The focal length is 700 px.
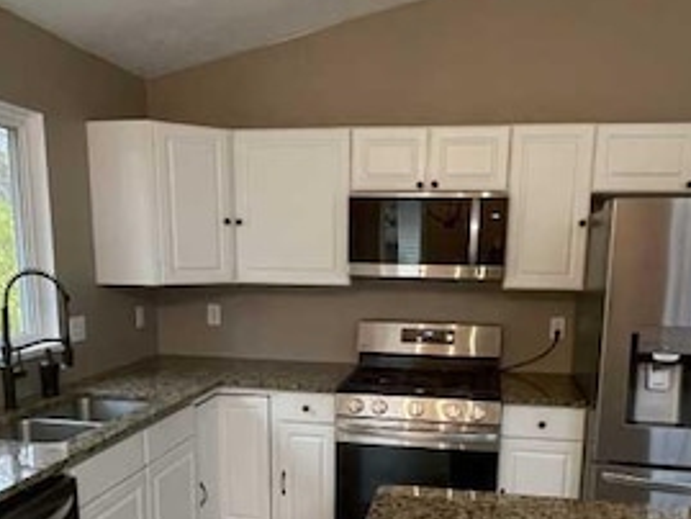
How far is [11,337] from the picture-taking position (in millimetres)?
2967

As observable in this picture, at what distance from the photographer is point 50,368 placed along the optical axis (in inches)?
114

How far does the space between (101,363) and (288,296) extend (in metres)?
1.04

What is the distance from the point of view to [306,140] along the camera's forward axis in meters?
3.55

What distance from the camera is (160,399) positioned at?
2.86 m

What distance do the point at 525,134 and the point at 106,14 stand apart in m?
1.87

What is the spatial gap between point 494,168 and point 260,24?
133 centimetres

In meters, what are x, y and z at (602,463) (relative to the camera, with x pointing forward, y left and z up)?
(2.71, -1.04, -0.83)

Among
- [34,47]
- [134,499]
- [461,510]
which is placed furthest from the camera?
[34,47]

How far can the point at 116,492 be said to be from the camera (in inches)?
94.4

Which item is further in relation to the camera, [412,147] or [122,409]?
[412,147]

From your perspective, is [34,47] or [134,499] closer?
[134,499]

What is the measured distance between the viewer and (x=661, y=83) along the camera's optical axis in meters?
3.52

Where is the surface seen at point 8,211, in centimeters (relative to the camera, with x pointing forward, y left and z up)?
(304, 139, 17)

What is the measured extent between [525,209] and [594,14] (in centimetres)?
104

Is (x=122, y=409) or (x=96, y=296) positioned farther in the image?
(x=96, y=296)

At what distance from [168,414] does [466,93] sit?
216 cm

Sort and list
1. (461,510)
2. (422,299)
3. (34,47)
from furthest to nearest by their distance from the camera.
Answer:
(422,299) > (34,47) > (461,510)

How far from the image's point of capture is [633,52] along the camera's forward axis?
3.55 m

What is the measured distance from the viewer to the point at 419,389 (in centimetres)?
315

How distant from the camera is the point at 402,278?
11.5ft

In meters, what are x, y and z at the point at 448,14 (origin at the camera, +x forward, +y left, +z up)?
(3.73, -0.52, 1.18)

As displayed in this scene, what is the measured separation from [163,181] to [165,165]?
0.07 meters
